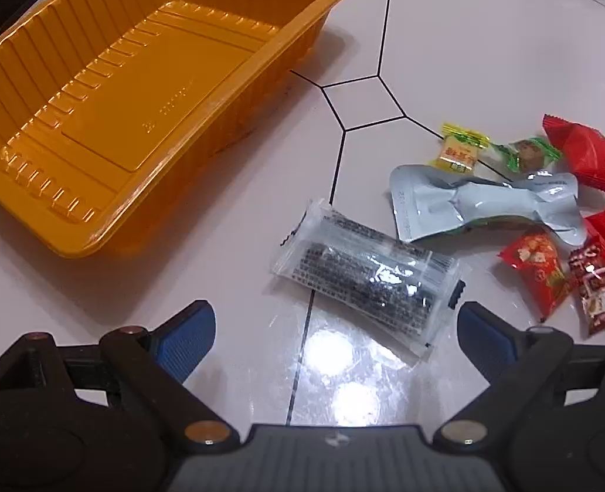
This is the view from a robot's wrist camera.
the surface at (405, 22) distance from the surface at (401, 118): 0.122 metres
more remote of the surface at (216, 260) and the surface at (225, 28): the surface at (225, 28)
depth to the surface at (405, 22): 0.334 metres
